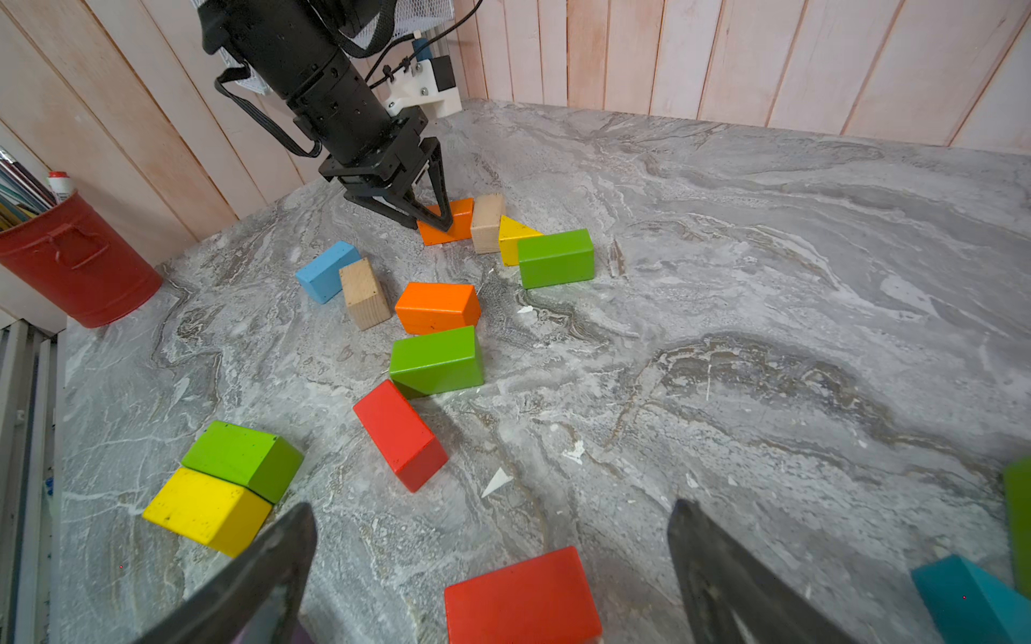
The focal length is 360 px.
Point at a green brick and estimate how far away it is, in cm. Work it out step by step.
Pixel: (238, 454)
Opposite edges: (199, 438), (293, 477)
Size in pixels = √((293 − 199)² + (477 − 438)²) = 102 px
Actual size ≈ 6.5 cm
Distance = focal length × actual size ÷ size in pixels = 360 × 6.5 ÷ 102 = 22.9 cm
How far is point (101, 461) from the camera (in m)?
0.277
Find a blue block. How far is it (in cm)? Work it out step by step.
Pixel: (320, 276)
Opposite edges: (306, 290), (359, 252)
Size in pixels = √((359 − 306)² + (290 − 252)²) = 65 px
Actual size ≈ 6.0 cm
Distance = focal length × actual size ÷ size in pixels = 360 × 6.0 ÷ 65 = 33.2 cm
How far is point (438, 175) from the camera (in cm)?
31.1
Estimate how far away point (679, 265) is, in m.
0.297
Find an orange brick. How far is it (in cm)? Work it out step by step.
Pixel: (435, 307)
Opposite edges: (394, 308), (480, 308)
Size in pixels = 480 − 394 = 86 px
Actual size ≈ 6.7 cm
Distance = focal length × actual size ÷ size in pixels = 360 × 6.7 ÷ 86 = 28.0 cm
